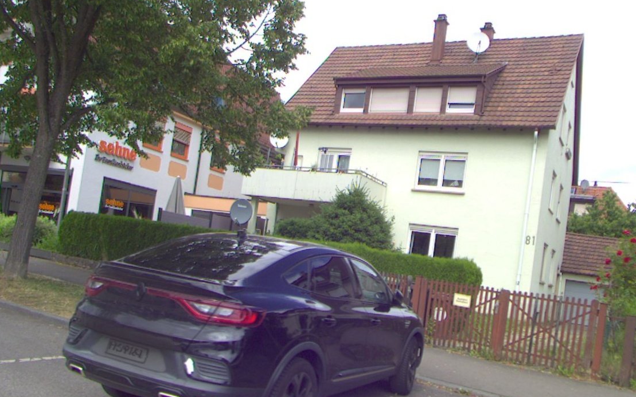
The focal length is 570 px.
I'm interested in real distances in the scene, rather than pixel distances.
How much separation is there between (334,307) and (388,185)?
18.0m

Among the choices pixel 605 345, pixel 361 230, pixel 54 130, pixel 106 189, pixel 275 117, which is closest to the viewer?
pixel 605 345

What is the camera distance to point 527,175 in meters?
19.9

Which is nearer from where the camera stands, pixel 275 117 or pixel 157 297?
pixel 157 297

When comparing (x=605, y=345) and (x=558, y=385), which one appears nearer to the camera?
(x=558, y=385)

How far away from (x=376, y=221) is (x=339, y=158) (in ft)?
19.4

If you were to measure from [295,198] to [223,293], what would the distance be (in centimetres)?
1793

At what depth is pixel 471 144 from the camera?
21128 mm

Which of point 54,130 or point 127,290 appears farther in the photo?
point 54,130

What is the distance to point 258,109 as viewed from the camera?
1328cm

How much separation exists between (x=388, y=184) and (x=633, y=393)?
49.7 ft

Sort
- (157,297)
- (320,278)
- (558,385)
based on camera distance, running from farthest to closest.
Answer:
(558,385), (320,278), (157,297)

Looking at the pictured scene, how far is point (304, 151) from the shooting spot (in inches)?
975

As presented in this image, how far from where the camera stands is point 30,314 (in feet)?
27.3

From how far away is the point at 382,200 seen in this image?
2229 centimetres

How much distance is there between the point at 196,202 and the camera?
92.0 feet

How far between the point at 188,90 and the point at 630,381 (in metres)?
8.41

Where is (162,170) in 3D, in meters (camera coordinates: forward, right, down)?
(27.12, -7.25, -1.21)

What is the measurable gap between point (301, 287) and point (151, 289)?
116 centimetres

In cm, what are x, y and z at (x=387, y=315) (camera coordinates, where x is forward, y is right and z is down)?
(572, 72, 117)

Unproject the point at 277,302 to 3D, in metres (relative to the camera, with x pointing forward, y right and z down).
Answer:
(3.98, -0.28, 0.71)

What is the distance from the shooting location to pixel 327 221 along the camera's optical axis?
18700 millimetres

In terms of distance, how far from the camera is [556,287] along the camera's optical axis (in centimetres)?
2525
